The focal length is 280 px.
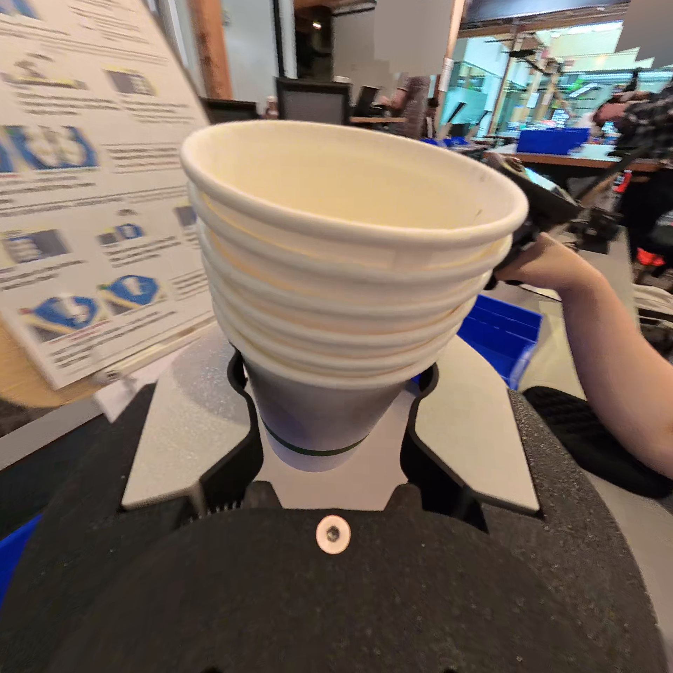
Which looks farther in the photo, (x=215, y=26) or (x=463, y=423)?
(x=215, y=26)

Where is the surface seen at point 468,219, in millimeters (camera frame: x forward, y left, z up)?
(96, -45, 40)

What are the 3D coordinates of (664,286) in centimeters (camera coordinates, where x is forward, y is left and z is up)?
(212.4, -246.4, 37.8)

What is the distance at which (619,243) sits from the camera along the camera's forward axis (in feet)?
4.042

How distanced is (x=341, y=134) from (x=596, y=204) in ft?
6.901

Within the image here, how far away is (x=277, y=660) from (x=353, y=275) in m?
0.057

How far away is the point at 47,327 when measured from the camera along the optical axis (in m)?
0.276

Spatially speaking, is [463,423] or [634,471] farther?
[634,471]

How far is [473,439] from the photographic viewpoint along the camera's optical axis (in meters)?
0.072

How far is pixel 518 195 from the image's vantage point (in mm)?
74

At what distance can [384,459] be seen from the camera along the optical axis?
38.8 cm

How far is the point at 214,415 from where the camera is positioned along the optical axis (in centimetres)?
7.6

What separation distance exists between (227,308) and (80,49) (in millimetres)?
433

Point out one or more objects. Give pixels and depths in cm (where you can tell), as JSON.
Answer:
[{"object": "nested cups", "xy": [346, 262], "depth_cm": 5.2}, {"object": "worktop", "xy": [568, 364]}, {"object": "forearm", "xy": [600, 335], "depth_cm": 36.0}, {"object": "instruction board", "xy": [83, 189], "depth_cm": 28.9}]

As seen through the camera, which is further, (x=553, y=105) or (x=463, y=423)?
(x=553, y=105)

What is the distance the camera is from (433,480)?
0.223ft

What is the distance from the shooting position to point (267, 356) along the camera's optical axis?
79 millimetres

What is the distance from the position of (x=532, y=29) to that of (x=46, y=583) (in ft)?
26.143
